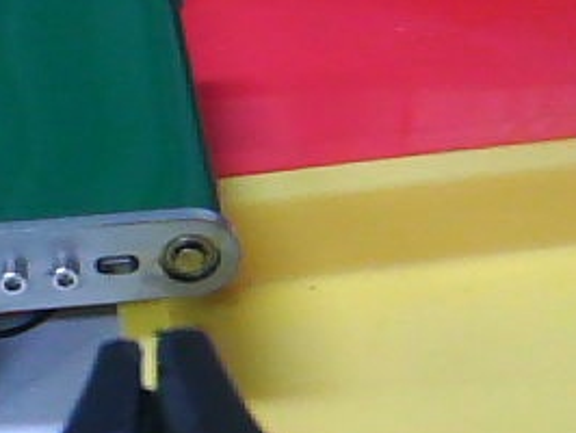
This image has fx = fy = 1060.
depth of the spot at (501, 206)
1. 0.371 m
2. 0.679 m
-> 1. 0.371 m
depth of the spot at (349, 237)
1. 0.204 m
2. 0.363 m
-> 2. 0.363 m
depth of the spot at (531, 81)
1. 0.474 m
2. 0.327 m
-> 1. 0.474 m
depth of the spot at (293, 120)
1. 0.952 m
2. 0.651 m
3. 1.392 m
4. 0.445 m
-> 4. 0.445 m
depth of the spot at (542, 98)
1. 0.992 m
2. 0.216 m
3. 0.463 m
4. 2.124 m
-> 3. 0.463 m
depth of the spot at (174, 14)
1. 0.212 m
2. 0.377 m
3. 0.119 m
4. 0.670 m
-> 2. 0.377 m
